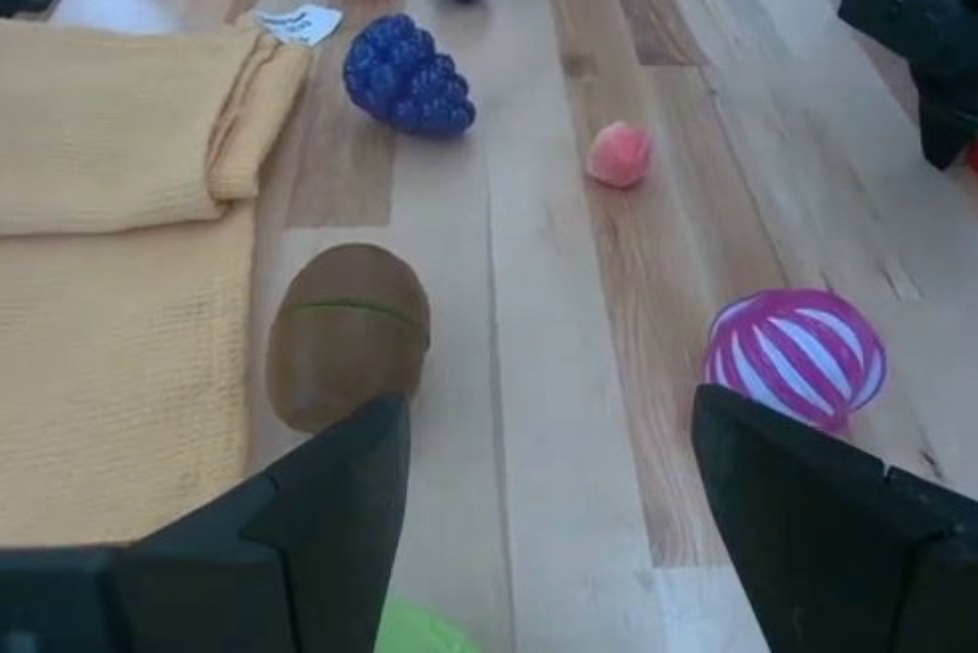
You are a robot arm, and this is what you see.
Quick question: the brown kiwi or the yellow cloth at (64, 143), which is farther from the gripper's fingertips?
yellow cloth
In image coordinates, is the brown kiwi located right or left of the small pink ball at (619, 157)?
left
If the brown kiwi were slid to the small pink ball, which way would it move in the image, down or up?
up
If the gripper moves 0.1 m straight forward, do its fingertips overshoot the position level with the small pink ball? Reply YES or NO.
NO
